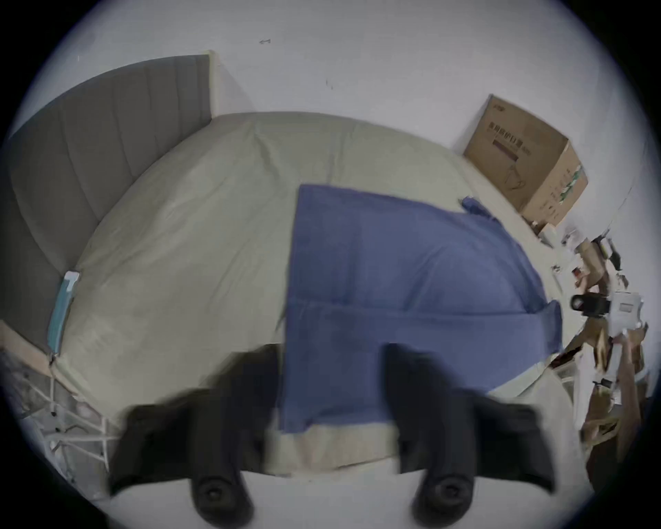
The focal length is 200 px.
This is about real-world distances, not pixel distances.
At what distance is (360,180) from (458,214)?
266 millimetres

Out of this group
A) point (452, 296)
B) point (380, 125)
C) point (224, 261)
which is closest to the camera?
point (224, 261)

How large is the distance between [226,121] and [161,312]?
84.9cm

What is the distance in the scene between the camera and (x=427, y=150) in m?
0.723

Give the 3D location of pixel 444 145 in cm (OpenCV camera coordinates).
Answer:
(70.3, -74.0, 93.1)

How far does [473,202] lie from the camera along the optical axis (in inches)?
17.46

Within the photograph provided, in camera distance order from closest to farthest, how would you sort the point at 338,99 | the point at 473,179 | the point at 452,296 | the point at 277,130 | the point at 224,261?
the point at 224,261 → the point at 452,296 → the point at 277,130 → the point at 473,179 → the point at 338,99

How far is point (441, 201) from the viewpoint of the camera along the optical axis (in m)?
0.436

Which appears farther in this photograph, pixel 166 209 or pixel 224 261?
pixel 166 209

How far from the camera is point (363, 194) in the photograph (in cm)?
37.5

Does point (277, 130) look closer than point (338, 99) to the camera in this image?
Yes

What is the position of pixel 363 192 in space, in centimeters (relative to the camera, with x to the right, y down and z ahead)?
(6.6, -15.0, 37.9)

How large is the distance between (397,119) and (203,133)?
0.937 metres

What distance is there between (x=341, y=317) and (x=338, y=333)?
0.067 feet

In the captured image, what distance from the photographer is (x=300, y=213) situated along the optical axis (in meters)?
0.310

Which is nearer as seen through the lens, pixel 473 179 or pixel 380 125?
pixel 473 179

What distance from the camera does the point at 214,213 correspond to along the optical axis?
0.285 m

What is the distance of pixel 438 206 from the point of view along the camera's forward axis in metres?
0.416

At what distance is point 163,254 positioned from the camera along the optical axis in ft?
0.734

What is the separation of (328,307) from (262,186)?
267 mm

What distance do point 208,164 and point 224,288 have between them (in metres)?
0.360

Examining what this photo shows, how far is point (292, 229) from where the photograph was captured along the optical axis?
11.35 inches

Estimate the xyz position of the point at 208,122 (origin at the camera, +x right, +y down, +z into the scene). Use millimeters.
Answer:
(-574, -670, 634)
